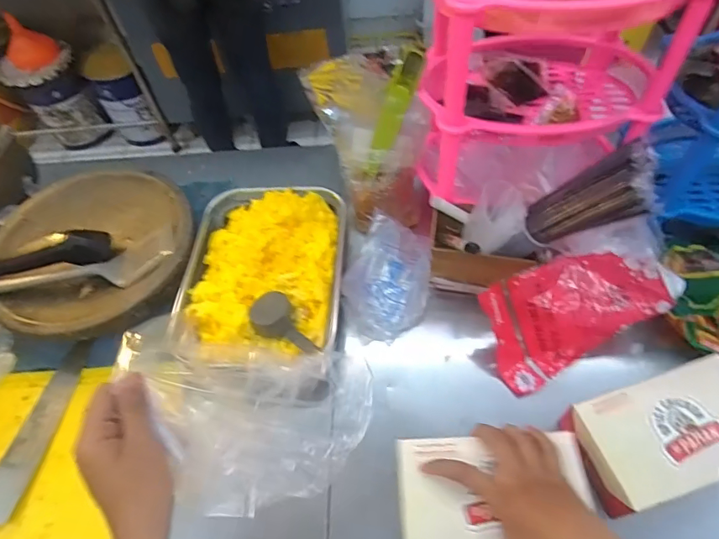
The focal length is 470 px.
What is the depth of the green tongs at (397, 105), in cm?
61.8
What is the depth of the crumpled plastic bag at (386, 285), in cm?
64.8
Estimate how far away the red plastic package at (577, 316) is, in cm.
55.4
